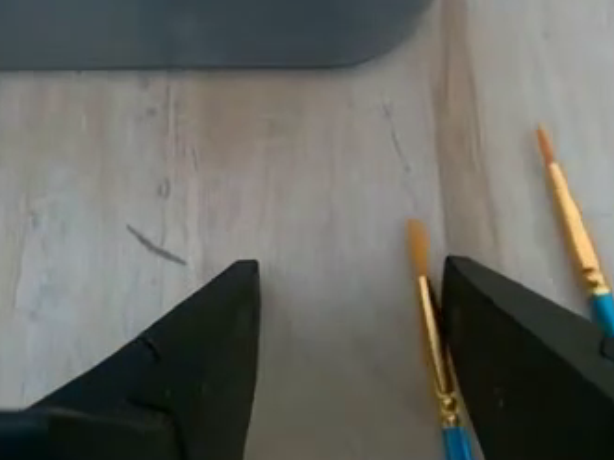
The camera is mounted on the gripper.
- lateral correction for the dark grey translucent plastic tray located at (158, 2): left
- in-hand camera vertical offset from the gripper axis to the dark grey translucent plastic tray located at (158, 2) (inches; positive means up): 1.9
